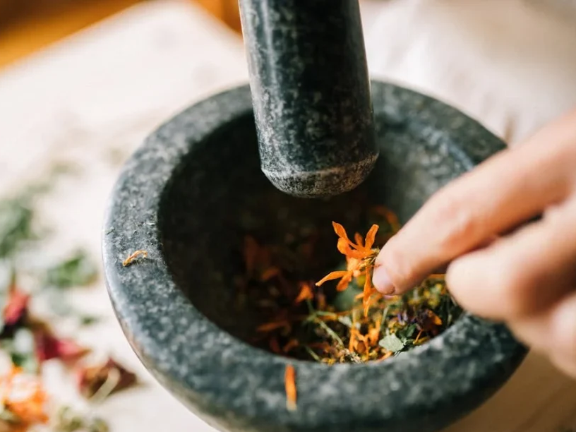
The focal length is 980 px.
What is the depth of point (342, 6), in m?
0.283
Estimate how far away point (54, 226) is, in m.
0.416
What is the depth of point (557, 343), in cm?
26.7
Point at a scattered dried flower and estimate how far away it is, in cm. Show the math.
Location: (104, 379)
Edge pixels: (78, 382), (135, 374)
Apparent size = √((135 - 78)² + (382 - 374)²) = 58 px
Actual size ≈ 2.1 cm
Depth = focal length × actual size / apparent size = 980 × 2.1 / 58 = 35.5 cm
